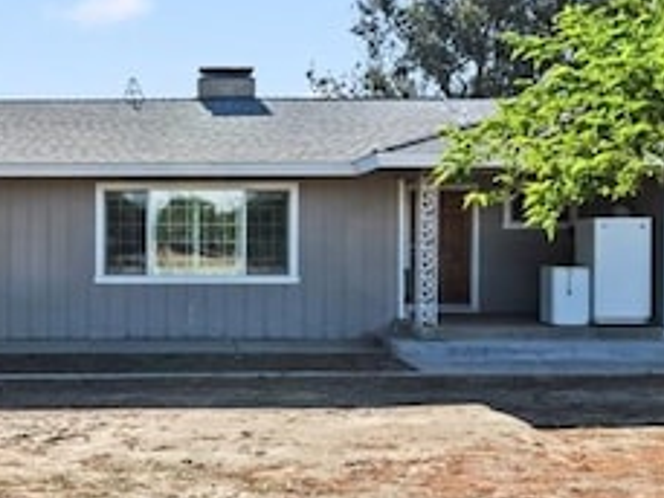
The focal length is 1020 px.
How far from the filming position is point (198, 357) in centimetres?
1187

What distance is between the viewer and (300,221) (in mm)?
12911

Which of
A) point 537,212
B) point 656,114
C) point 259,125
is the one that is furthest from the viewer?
point 259,125

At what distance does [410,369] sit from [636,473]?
4.59 meters

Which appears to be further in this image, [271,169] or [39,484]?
[271,169]

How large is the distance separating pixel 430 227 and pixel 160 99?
5778 mm

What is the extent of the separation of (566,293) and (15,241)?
695 cm

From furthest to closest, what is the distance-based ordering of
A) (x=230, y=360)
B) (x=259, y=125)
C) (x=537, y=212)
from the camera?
(x=259, y=125) > (x=230, y=360) > (x=537, y=212)

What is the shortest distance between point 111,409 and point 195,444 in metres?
1.67

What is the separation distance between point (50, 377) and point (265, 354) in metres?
2.61

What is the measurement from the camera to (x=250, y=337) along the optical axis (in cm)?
1294

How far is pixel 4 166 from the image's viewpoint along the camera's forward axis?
1228 centimetres

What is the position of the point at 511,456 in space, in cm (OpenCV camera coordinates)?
(118, 136, 679)

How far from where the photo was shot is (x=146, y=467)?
21.0 ft

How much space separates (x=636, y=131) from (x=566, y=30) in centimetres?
60

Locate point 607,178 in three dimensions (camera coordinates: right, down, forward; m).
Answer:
(1.44, -0.37, 5.36)

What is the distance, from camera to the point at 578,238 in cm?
1351

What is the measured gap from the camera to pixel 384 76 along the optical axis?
32.8 m

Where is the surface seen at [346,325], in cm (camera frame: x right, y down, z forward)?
(18, 97, 1296)

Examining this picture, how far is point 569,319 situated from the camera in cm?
1291

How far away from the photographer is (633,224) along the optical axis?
503 inches

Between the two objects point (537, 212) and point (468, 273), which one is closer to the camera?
point (537, 212)

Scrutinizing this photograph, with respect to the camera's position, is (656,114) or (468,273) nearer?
(656,114)
